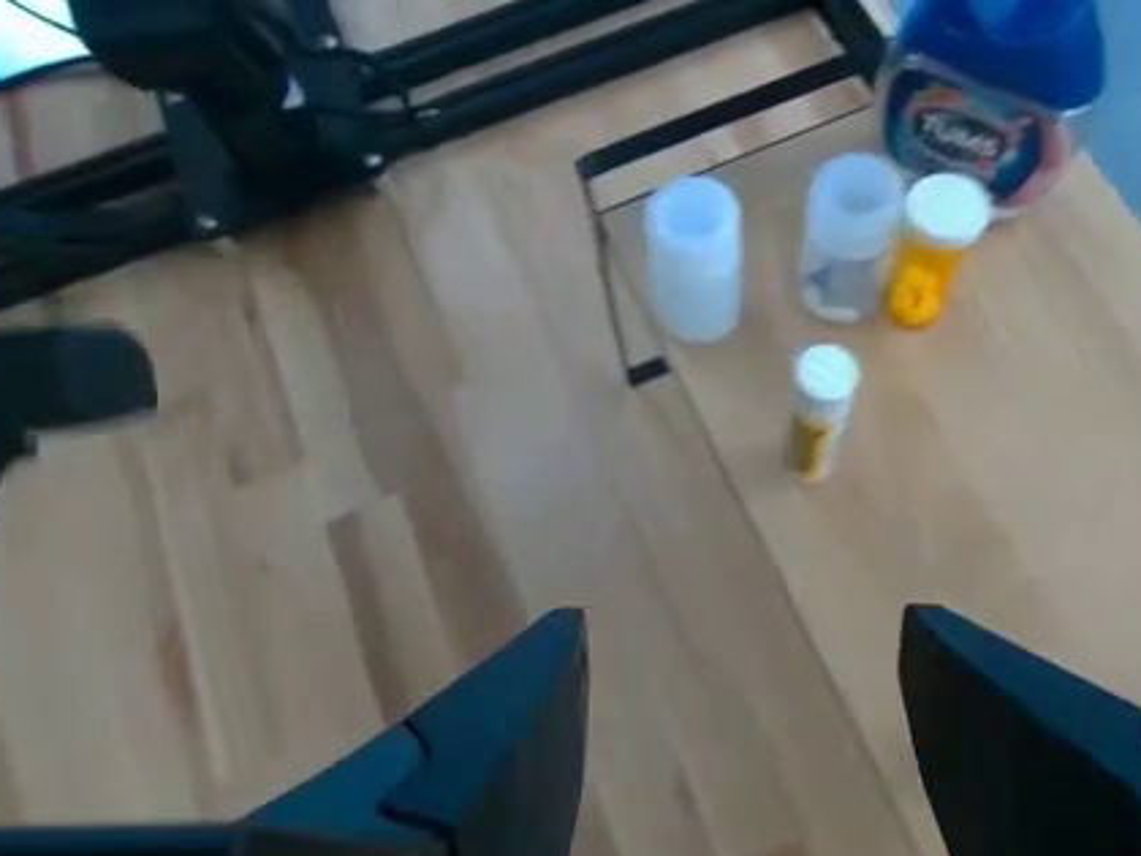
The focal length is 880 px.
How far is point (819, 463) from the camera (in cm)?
30.7
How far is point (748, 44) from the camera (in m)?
0.590
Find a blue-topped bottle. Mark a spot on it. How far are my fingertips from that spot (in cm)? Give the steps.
Where the fingertips would meet: at (759, 640), depth ≈ 10.9 cm
Blue-topped bottle: at (992, 72), depth ≈ 28.9 cm
Forward = object depth - fingertip depth = 28.9 - 10.9 = 18.0 cm
Right of the fingertips ≈ 9.5 cm
Down from the fingertips ≈ -15.7 cm
Distance = √(forward² + right² + down²) = √(18.0² + 9.5² + (-15.7)²) = 25.7 cm
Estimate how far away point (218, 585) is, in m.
0.477
